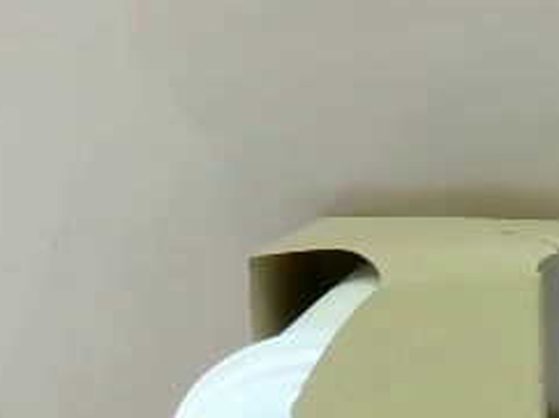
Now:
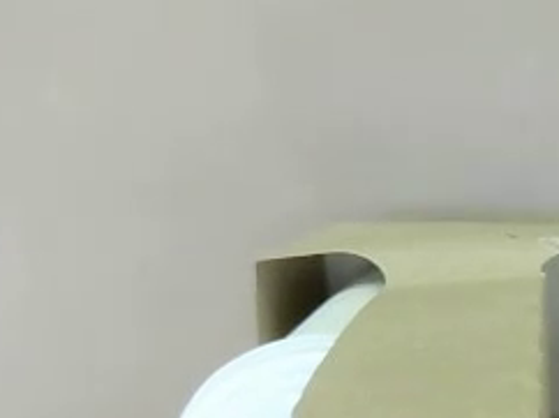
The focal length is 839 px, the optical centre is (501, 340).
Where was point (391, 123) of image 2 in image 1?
out of view
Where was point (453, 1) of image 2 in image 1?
out of view
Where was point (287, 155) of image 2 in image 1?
out of view
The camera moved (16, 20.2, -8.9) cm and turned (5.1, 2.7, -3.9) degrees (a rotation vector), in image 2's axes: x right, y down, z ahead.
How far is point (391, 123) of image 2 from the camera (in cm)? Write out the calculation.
In image 1: out of view, so can't triangulate
Depth by eye ≈ 44.7 cm
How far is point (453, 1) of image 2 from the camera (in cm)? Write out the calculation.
In image 1: out of view, so can't triangulate
Depth by eye ≈ 43.5 cm
